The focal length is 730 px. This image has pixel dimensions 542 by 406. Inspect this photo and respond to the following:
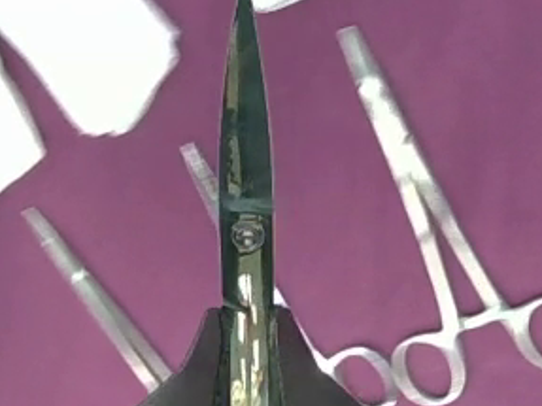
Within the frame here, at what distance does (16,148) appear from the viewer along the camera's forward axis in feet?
0.989

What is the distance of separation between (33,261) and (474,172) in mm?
192

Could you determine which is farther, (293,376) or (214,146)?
(214,146)

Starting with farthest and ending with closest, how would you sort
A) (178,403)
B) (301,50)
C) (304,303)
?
1. (304,303)
2. (301,50)
3. (178,403)

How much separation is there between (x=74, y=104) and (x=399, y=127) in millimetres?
126

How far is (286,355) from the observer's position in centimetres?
12.0

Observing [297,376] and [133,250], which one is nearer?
[297,376]

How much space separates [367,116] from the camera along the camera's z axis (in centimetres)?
25.7

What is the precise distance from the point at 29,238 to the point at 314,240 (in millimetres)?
130

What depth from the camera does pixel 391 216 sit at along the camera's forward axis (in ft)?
0.859

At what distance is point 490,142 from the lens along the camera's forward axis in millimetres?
245

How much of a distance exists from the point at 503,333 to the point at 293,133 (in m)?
0.103

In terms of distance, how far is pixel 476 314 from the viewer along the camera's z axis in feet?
0.849

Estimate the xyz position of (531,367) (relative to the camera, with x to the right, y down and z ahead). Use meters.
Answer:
(0.092, 0.058, 0.256)

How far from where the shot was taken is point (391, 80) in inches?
9.90

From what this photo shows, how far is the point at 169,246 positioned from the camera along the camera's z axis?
29.6 centimetres

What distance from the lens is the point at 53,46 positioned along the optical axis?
0.914ft

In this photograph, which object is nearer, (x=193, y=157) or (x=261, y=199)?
(x=261, y=199)

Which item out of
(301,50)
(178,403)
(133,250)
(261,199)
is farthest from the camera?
(133,250)

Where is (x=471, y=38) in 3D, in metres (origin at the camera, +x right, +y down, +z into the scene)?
(0.065, -0.053, 0.240)

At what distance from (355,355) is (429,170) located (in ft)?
0.252

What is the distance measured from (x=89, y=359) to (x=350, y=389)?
11.9cm

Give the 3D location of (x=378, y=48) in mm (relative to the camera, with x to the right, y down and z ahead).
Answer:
(36, -52, 251)
